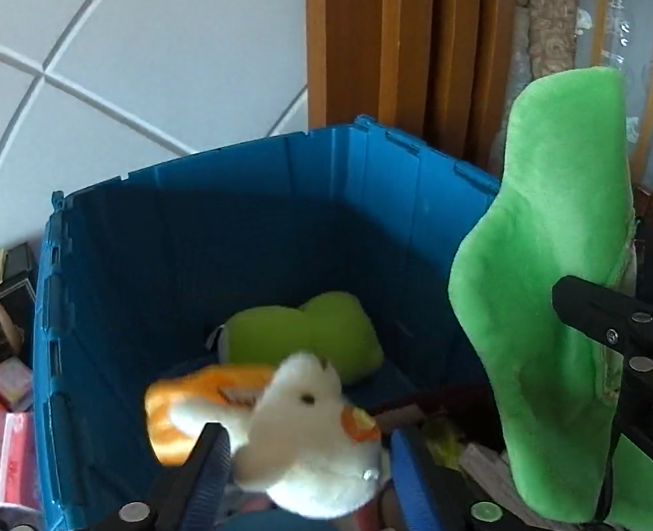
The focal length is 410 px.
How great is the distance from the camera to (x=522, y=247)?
0.141 m

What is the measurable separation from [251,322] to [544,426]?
40.7cm

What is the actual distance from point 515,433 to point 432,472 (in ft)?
0.149

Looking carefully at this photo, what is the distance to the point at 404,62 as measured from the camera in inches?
25.58

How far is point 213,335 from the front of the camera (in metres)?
0.507

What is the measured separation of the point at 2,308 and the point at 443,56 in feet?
2.889

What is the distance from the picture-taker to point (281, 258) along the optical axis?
1.859 feet

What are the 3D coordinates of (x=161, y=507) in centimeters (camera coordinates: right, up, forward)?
(-3.7, -5.2, 7.2)

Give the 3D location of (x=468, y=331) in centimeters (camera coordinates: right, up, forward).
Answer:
(5.0, -2.2, 13.6)

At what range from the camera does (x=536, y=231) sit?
13.8 cm

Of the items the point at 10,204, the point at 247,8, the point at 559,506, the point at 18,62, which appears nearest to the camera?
the point at 559,506

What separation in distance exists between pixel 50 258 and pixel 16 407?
0.336 m

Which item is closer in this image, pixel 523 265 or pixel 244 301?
pixel 523 265

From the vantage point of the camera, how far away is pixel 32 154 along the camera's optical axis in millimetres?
502

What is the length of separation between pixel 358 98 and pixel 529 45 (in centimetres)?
58.0

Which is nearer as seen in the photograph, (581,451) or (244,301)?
(581,451)

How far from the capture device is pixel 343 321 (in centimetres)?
50.8

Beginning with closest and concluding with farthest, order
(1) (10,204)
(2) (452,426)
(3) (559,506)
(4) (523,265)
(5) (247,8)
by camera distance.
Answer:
(3) (559,506) < (4) (523,265) < (2) (452,426) < (1) (10,204) < (5) (247,8)

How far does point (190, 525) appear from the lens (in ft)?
0.238

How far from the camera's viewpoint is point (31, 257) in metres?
0.514

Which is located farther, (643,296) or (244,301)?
(244,301)

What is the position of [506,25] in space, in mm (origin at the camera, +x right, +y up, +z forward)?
(405, 561, 739)

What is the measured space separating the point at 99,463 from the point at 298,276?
453mm
